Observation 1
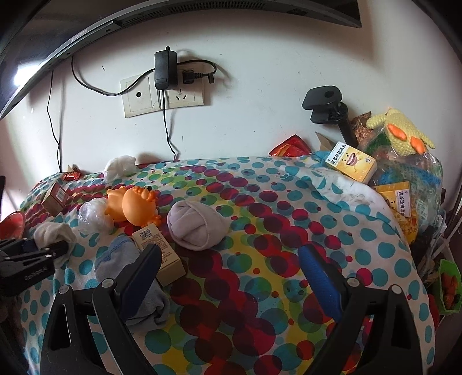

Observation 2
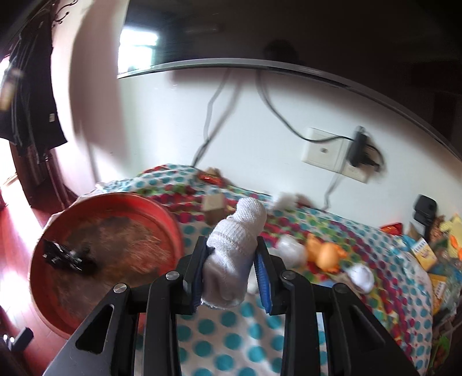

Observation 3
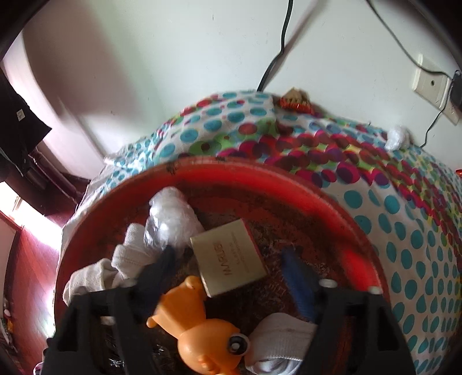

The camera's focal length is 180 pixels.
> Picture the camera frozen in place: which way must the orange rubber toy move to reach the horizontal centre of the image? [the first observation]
right
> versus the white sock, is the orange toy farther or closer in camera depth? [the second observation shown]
farther
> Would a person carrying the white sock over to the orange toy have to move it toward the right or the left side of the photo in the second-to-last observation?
right
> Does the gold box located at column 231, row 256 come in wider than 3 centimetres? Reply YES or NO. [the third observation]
YES
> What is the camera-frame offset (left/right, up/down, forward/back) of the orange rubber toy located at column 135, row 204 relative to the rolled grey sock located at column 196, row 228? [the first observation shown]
8.0 centimetres left; 2.1 centimetres up; 2.2 centimetres forward
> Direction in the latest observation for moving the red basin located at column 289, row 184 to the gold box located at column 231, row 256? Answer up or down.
down
